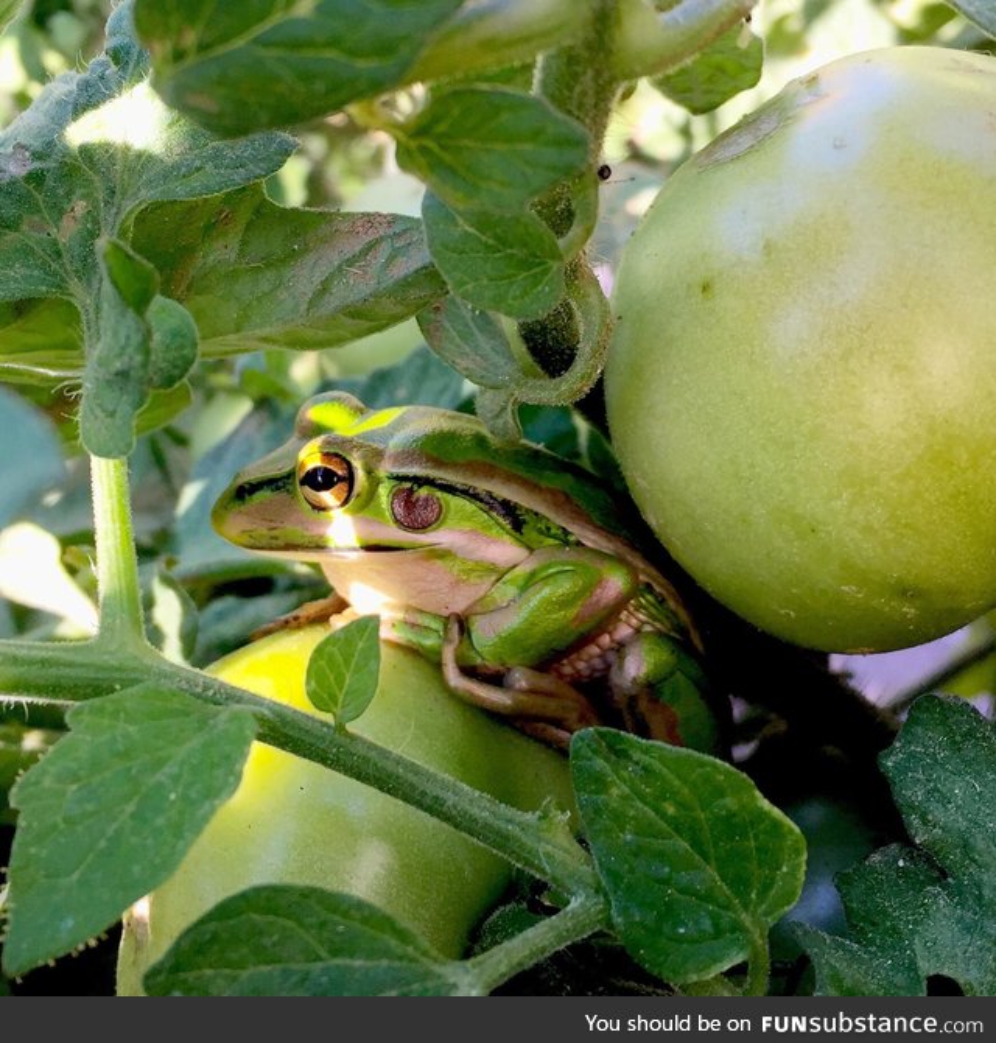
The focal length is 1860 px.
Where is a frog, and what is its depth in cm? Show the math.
Position in the image: (483, 568)
Endpoints: (273, 452), (721, 727)
Apparent size = sqrt((721 - 273)^2 + (727 - 452)^2) = 526 px
Actual size ≈ 7.5 cm
Distance from the camera = focal length * actual size / apparent size = 1860 * 7.5 / 526 = 26.5 cm
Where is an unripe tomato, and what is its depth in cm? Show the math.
Position in the image: (352, 813)
Endpoints: (128, 919), (539, 744)
Apparent size = sqrt((539 - 128)^2 + (919 - 744)^2) = 447 px
Actual size ≈ 5.6 cm
Distance from the camera = focal length * actual size / apparent size = 1860 * 5.6 / 447 = 23.3 cm
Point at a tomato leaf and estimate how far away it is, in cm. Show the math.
Position in the image: (298, 950)
Endpoints: (170, 950), (450, 965)
Apparent size = sqrt((450 - 170)^2 + (965 - 950)^2) = 280 px
Actual size ≈ 2.9 cm
Distance from the camera = focal length * actual size / apparent size = 1860 * 2.9 / 280 = 19.3 cm
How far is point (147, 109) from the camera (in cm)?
22.8
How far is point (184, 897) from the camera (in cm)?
23.3
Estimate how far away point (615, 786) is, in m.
0.207
